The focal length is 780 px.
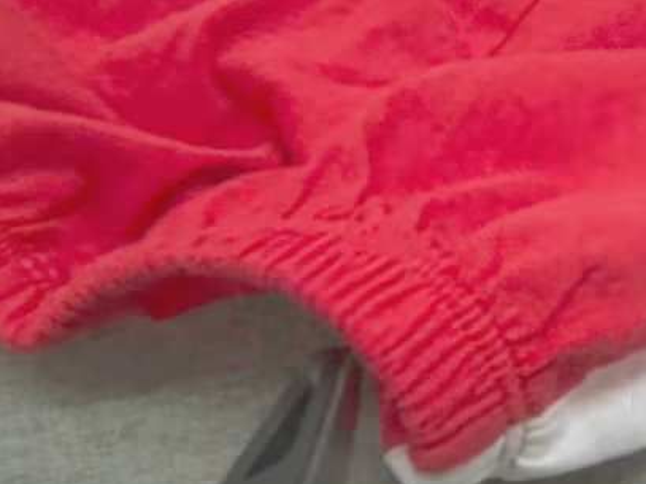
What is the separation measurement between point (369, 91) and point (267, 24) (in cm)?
3.2

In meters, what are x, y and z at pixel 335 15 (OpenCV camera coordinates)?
(0.004, -0.050, 0.183)

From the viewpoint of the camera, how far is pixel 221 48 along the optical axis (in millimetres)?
182

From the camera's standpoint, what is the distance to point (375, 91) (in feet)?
0.54

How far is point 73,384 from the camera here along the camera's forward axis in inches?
6.12

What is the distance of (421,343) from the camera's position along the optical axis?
0.11 metres

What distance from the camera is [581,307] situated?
11.9cm

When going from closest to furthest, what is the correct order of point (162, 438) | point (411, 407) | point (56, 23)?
point (411, 407) < point (162, 438) < point (56, 23)

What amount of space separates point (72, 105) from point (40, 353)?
4.9 centimetres

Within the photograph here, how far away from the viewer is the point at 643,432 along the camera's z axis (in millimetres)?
122

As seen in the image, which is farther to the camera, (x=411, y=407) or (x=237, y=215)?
(x=237, y=215)

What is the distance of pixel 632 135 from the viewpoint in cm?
15.1

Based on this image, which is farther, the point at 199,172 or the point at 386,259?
the point at 199,172

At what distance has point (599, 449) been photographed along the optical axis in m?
0.12

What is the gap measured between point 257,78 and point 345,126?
24 millimetres

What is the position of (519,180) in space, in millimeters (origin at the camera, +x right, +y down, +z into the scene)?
(36, -12, 144)
